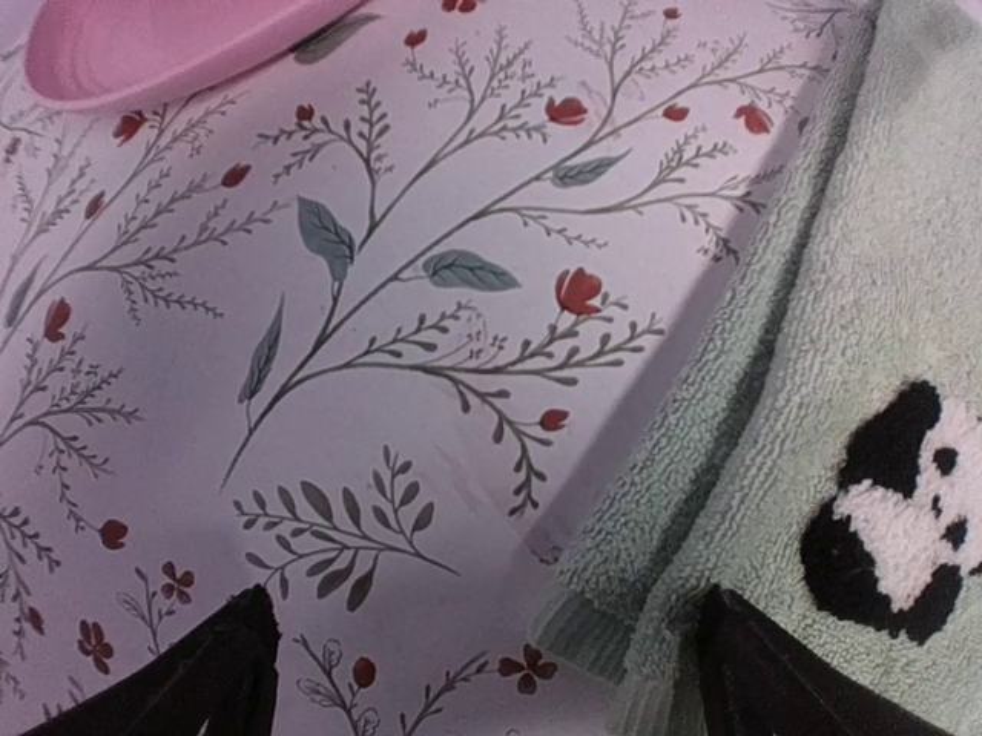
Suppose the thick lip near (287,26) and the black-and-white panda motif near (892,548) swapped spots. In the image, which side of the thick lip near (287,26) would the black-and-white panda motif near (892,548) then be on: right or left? left
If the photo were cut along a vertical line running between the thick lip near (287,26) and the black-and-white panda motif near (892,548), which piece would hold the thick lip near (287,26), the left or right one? left
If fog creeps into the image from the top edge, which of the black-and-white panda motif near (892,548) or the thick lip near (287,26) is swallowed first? the thick lip
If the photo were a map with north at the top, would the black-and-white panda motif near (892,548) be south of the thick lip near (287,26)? yes
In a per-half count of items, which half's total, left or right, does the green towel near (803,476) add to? right
